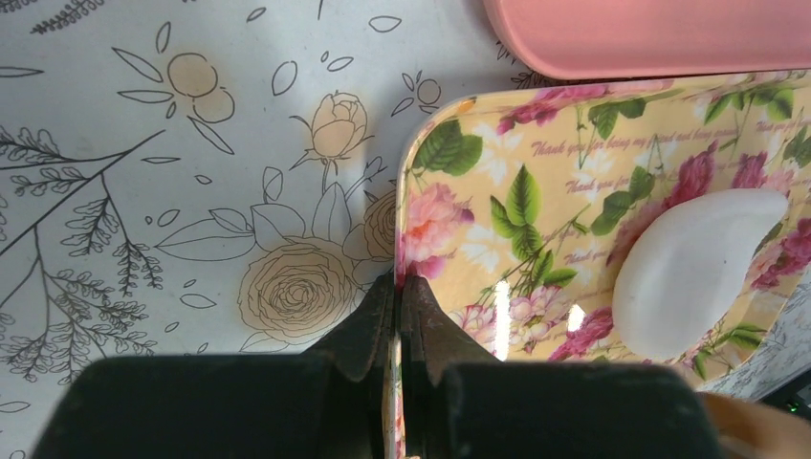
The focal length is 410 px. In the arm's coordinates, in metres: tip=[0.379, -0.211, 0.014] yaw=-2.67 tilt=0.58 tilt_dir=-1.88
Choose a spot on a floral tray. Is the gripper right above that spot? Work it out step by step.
Floral tray: pixel (544, 171)
Spot straight below the gripper: (399, 283)
Offset right in the image ≈ 0.058 m
Offset up in the image ≈ 0.035 m
Image right, in the arm's axes = (cos(yaw), sin(yaw)) = (cos(-2.67), sin(-2.67)) = (-0.891, -0.454)
Image up, in the arm's axes = (-sin(yaw), cos(yaw)) = (0.454, -0.891)
Move = offset right · image right + offset up · image up = 0.058 · (-0.891, -0.454) + 0.035 · (0.454, -0.891) = (-0.036, -0.058) m
New position = tip + move = (0.379, -0.211) + (-0.036, -0.058) = (0.343, -0.269) m
Distance to move = √((-0.036)² + (-0.058)²) = 0.068 m
Lined up (within 0.02 m)? 0.068 ≥ 0.02, so no
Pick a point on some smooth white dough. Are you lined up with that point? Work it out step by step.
Smooth white dough: pixel (685, 267)
Spot straight below the gripper: (399, 283)
Offset right in the image ≈ 0.138 m
Offset up in the image ≈ -0.018 m (measured parallel to the ground, though from here the point appears above the landing spot)
Image right, in the arm's axes = (cos(yaw), sin(yaw)) = (cos(-2.67), sin(-2.67)) = (-0.891, -0.454)
Image up, in the arm's axes = (-sin(yaw), cos(yaw)) = (0.454, -0.891)
Move = offset right · image right + offset up · image up = 0.138 · (-0.891, -0.454) + (-0.018) · (0.454, -0.891) = (-0.131, -0.047) m
New position = tip + move = (0.379, -0.211) + (-0.131, -0.047) = (0.248, -0.258) m
Distance to move = √((-0.131)² + (-0.047)²) = 0.139 m
Lined up (within 0.02 m)? 0.139 ≥ 0.02, so no
